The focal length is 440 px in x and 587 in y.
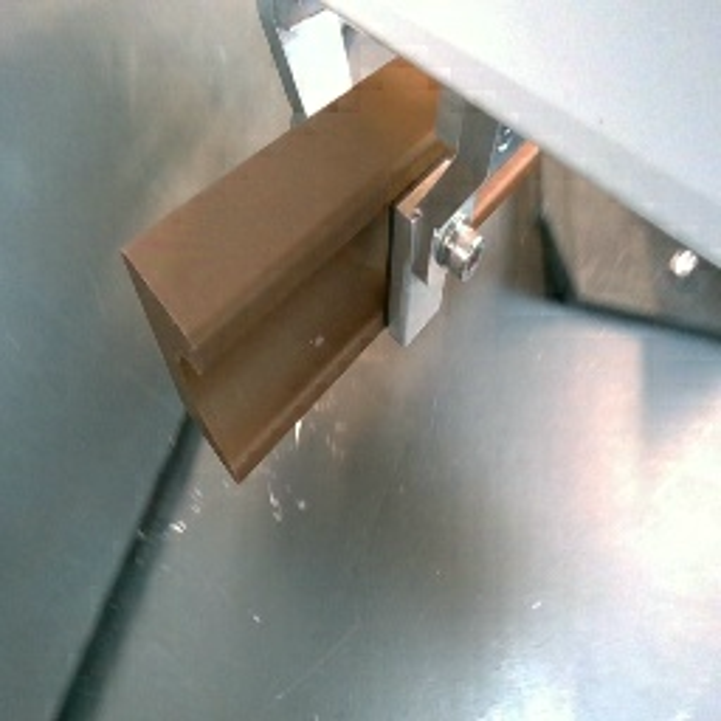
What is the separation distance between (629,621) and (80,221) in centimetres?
20.8

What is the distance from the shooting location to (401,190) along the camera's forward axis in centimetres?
11.0

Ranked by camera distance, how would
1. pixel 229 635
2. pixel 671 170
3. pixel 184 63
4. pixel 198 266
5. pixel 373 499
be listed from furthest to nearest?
pixel 184 63, pixel 373 499, pixel 229 635, pixel 198 266, pixel 671 170

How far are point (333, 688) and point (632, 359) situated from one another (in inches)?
6.17

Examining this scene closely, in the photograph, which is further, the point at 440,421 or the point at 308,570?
the point at 440,421

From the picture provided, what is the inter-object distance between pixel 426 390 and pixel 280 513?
6.9cm

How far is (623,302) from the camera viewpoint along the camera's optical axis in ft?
0.63

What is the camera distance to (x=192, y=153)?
0.19 meters

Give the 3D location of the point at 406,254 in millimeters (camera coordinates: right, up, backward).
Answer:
(14, 21, -116)

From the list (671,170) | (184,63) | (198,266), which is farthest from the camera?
(184,63)

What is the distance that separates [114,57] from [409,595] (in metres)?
0.19

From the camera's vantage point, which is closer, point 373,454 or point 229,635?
point 229,635

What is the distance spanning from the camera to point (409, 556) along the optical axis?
14.8 centimetres

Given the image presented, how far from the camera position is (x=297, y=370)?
118 mm

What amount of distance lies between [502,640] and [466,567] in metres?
0.02

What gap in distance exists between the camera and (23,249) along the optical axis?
137 millimetres

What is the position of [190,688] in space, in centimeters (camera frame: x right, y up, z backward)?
(-4.8, -7.3, -13.0)

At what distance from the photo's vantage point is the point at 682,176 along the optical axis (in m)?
0.05

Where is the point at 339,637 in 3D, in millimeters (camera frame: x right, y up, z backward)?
(-4, -65, -137)

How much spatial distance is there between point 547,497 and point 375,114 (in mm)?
116

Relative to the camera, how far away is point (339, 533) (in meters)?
0.15

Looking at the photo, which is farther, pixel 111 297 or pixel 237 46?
pixel 237 46

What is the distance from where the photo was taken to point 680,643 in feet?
0.45
